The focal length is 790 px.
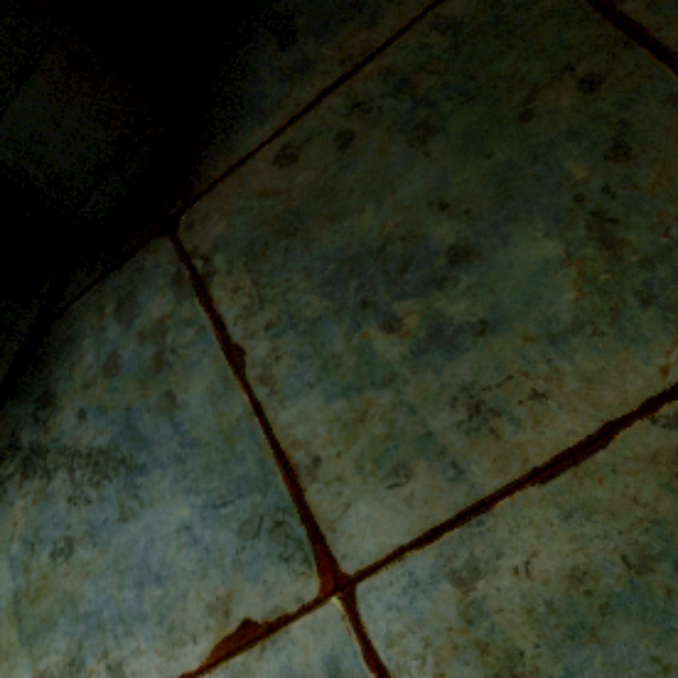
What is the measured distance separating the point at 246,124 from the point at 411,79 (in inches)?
18.7

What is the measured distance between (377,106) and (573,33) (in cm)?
45

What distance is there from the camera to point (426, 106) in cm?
195

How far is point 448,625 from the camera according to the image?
1507mm

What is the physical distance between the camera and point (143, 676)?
5.60 feet

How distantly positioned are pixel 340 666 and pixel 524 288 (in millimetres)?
828

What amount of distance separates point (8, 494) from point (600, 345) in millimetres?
1534

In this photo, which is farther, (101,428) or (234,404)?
(101,428)

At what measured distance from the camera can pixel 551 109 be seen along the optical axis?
1.81m

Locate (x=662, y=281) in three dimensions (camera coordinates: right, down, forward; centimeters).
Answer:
(57, -11, 158)

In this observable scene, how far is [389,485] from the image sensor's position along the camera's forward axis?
165 cm

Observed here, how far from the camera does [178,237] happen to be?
2150 millimetres

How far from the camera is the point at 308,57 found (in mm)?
2185

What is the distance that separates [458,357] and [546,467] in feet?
0.92

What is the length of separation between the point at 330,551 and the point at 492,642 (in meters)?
0.35

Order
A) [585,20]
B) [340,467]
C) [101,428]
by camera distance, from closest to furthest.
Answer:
1. [340,467]
2. [585,20]
3. [101,428]

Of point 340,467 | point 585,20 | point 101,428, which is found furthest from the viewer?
point 101,428

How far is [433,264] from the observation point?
70.4 inches

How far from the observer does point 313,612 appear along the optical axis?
5.29 ft

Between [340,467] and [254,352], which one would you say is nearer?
[340,467]

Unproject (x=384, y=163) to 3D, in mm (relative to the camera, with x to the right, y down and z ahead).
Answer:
(90, -426, 1944)

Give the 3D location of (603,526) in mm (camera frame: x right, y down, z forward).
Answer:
(429, 319, 1471)

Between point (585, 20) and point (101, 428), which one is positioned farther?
point (101, 428)
